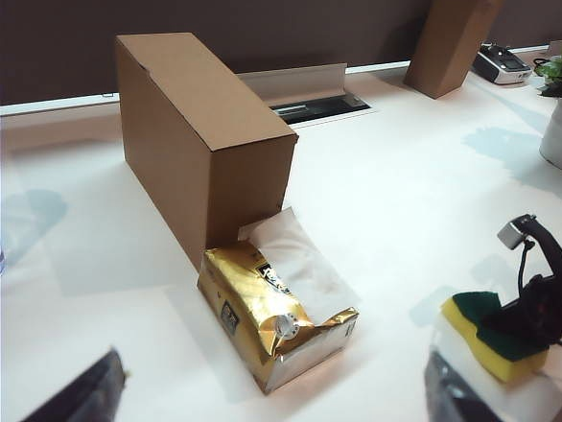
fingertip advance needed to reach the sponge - 0.273 meters
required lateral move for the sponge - right
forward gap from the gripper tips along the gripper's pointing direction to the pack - 0.216 meters
